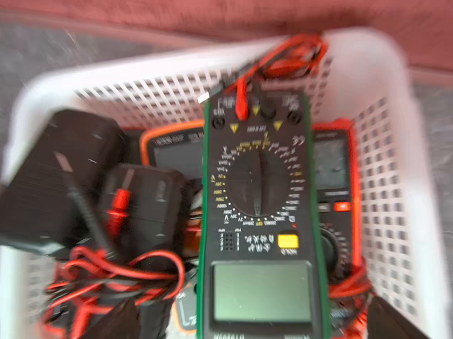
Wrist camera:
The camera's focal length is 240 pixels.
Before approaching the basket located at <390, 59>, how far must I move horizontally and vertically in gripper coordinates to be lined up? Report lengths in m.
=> right by 0.110 m, up by 0.083 m
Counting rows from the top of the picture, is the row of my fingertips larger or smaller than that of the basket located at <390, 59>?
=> larger
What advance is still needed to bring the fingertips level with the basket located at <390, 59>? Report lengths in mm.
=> ~145 mm
